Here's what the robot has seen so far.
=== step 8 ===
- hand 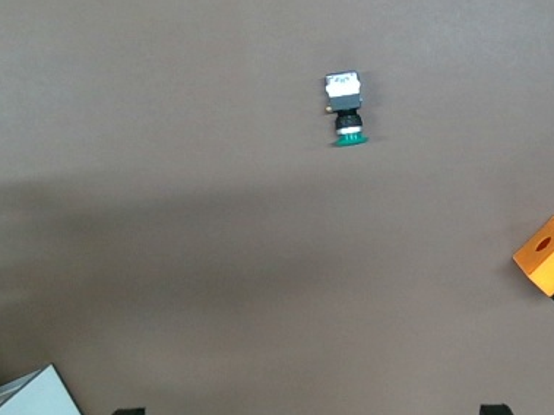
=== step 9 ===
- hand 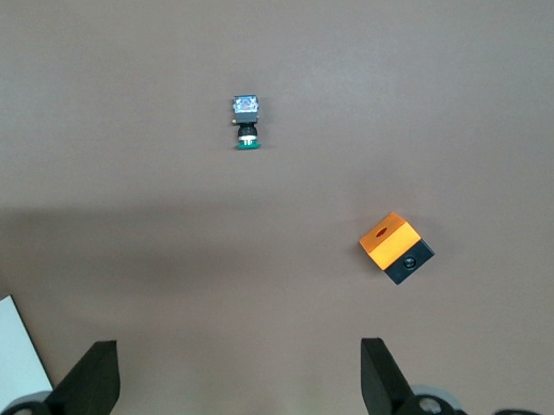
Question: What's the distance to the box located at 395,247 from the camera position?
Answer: 0.595 m.

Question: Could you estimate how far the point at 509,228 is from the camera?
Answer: 0.669 m.

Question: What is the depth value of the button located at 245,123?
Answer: 0.616 m.

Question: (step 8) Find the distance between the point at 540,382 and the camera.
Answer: 0.661 m.

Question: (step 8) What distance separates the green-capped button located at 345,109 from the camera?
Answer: 0.609 m.

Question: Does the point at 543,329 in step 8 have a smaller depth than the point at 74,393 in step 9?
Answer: No.

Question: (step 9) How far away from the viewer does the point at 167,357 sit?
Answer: 0.714 m.

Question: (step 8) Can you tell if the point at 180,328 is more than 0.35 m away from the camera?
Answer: Yes.

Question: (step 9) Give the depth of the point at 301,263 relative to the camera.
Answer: 0.681 m.

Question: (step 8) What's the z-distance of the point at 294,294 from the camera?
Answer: 0.690 m.

